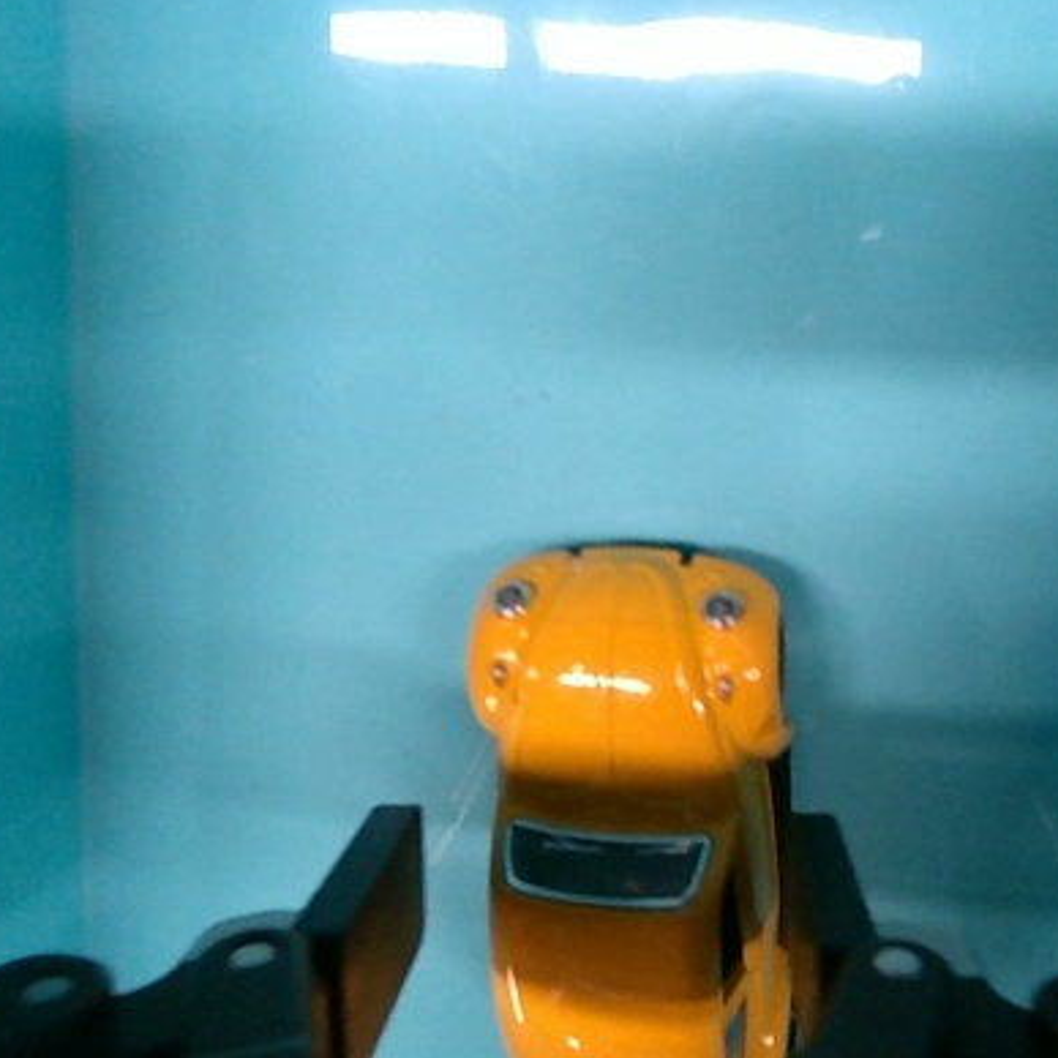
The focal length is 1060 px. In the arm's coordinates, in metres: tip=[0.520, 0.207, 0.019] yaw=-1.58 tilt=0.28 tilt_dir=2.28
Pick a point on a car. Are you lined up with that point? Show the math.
Car: pixel (620, 710)
Where the gripper would land: (602, 902)
Offset right in the picture ≈ 0.007 m
Offset up in the picture ≈ 0.037 m
Picture right, in the arm's axes = (cos(yaw), sin(yaw)) = (cos(-1.58), sin(-1.58)) = (-0.009, -1.000)
Picture up, in the arm's axes = (-sin(yaw), cos(yaw)) = (1.000, -0.009)
Move = offset right × picture right + offset up × picture up = 0.007 × (-0.009, -1.000) + 0.037 × (1.000, -0.009) = (0.037, -0.007) m
Goal = tip + move = (0.520, 0.207) + (0.037, -0.007) = (0.557, 0.200) m
Distance to move = √(0.037² + (-0.007)²) = 0.038 m
Lined up (within 0.02 m)? 0.038 ≥ 0.02, so no
